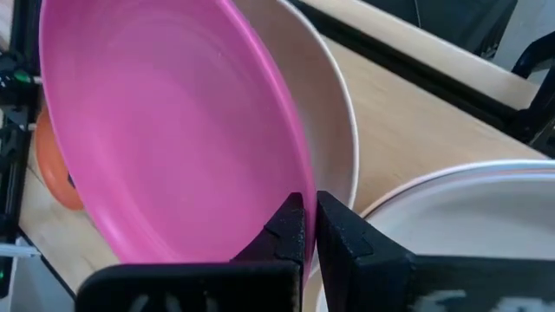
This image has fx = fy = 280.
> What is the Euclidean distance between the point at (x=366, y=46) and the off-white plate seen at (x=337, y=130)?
15.2cm.
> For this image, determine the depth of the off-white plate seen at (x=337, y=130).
16.3cm.
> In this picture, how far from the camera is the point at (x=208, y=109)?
13.0cm.
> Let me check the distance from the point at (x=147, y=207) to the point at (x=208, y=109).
8.0cm.
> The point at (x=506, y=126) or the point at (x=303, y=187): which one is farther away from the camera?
The point at (x=506, y=126).
